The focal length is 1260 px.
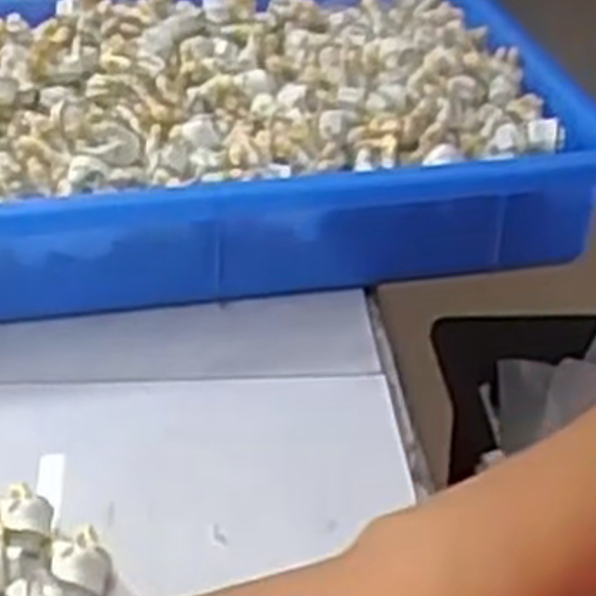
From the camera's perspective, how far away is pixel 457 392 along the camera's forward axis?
82.8 cm

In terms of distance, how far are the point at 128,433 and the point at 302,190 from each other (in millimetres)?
121

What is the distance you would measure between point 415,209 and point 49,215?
153 mm

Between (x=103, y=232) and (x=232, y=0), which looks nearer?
(x=103, y=232)

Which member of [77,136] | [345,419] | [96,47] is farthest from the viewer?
[96,47]

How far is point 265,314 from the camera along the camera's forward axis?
1.780ft

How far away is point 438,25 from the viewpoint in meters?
0.646

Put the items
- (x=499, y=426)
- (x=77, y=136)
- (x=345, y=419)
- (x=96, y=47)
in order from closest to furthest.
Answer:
(x=345, y=419) → (x=77, y=136) → (x=96, y=47) → (x=499, y=426)

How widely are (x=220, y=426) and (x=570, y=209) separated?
181 mm

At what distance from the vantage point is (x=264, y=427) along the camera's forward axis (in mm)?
489

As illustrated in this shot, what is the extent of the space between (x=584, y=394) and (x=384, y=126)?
0.325m

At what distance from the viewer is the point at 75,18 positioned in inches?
26.22

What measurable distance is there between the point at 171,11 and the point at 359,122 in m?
0.164

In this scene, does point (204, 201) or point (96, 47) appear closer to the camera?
point (204, 201)

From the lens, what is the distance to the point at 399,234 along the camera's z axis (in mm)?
541

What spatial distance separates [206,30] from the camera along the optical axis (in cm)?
66.2

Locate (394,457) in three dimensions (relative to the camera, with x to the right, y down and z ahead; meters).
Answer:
(0.036, 0.059, 0.478)

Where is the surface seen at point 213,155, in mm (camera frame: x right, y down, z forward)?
(-36, -61, 540)

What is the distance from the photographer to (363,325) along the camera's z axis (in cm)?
54.1

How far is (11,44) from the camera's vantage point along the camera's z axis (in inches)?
25.53

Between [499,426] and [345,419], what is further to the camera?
[499,426]

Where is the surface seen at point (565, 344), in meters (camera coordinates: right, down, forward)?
(0.172, 0.029, 0.829)

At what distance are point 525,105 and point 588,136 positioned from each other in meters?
0.056
